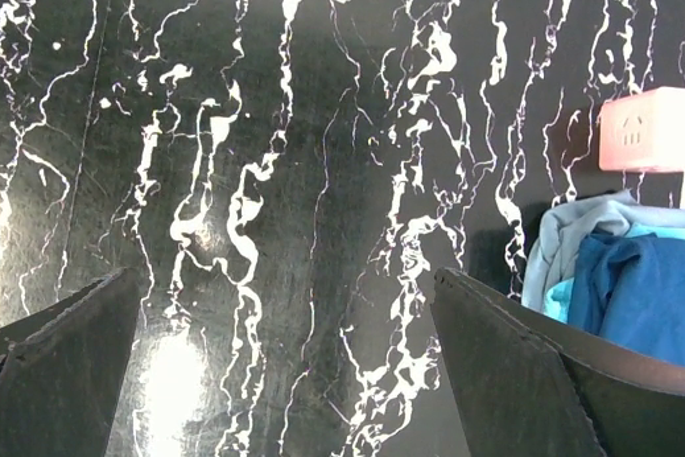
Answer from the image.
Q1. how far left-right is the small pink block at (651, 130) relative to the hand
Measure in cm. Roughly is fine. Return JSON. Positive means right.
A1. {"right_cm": 28}

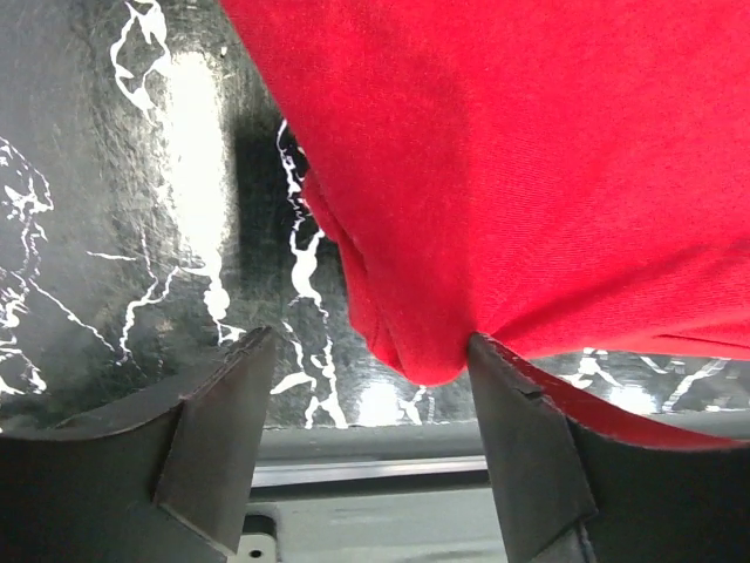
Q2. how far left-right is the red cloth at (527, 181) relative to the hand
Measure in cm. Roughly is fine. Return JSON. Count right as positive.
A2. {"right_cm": 5}

